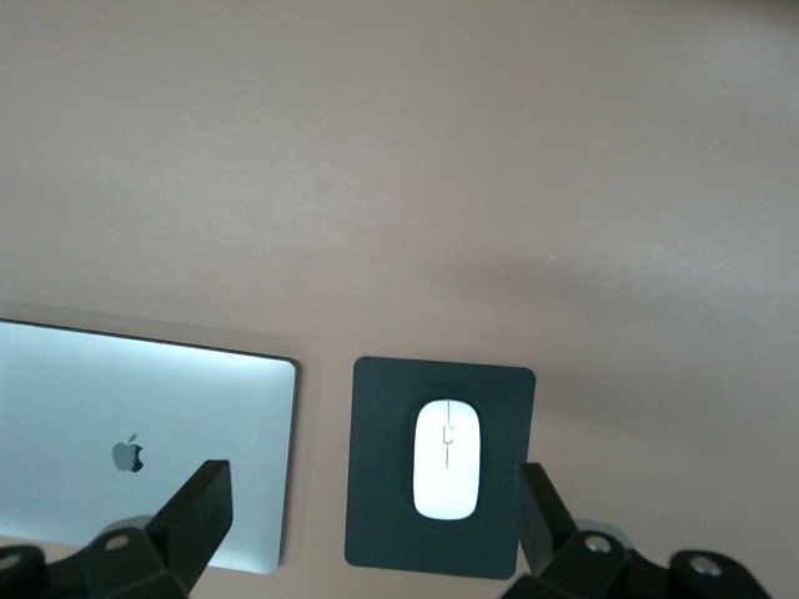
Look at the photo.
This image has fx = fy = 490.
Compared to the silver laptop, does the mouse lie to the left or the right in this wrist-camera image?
right
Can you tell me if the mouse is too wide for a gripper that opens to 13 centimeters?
No
